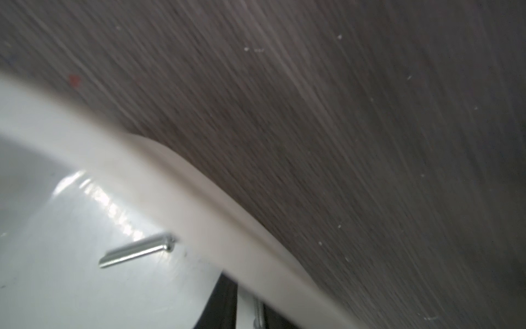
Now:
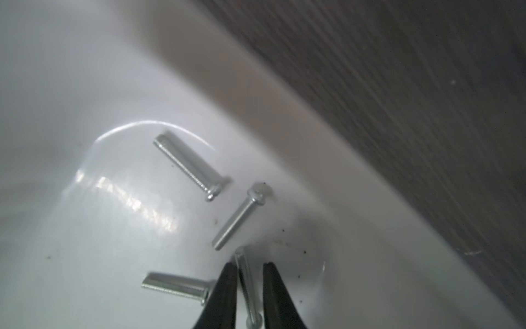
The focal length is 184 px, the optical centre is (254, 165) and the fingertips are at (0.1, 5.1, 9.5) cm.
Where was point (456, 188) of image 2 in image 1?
[420, 262]
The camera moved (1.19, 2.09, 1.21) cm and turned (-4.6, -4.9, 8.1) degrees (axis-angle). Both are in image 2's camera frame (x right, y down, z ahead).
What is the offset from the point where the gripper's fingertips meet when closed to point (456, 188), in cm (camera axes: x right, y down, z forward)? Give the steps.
In image 1: (420, 262)
Lens distortion: small, but non-square pixels can throw off triangulation
Depth by eye ≈ 10.3 cm
Right of the camera = (x - centre x) × depth / focal length = (456 - 254) × 10.3 / 184 = 11.3 cm
Down from the camera = (y - centre y) × depth / focal length = (188 - 165) × 10.3 / 184 = 1.3 cm
From the fingertips = (right, down, depth) - fingertips = (11.3, 1.3, 10.3) - (0.1, 5.1, 9.5) = (11.2, -3.8, 0.8) cm
Between the fingers? no
